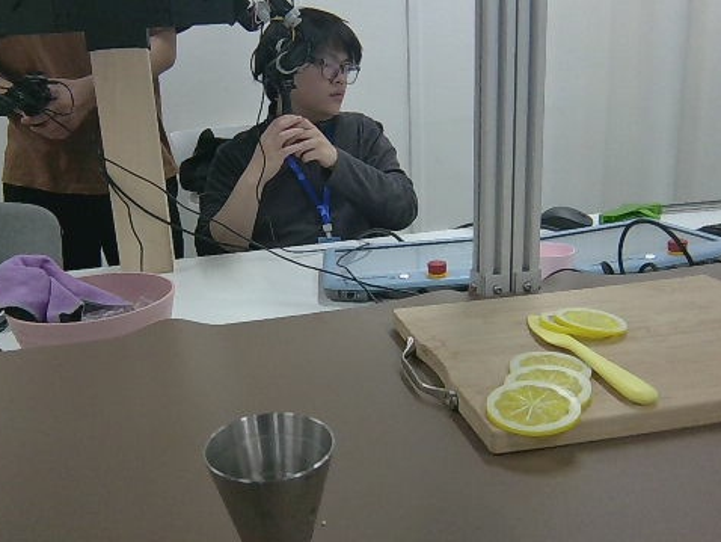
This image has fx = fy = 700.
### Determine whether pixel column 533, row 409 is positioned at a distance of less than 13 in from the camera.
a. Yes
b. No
b

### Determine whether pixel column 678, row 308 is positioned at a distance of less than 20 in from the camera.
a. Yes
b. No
b

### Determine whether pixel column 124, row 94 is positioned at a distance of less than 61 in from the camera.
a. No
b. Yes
b

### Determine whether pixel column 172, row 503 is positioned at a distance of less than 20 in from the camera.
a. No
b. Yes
b

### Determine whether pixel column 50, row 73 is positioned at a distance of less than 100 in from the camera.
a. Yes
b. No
a

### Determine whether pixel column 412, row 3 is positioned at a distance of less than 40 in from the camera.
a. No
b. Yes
a

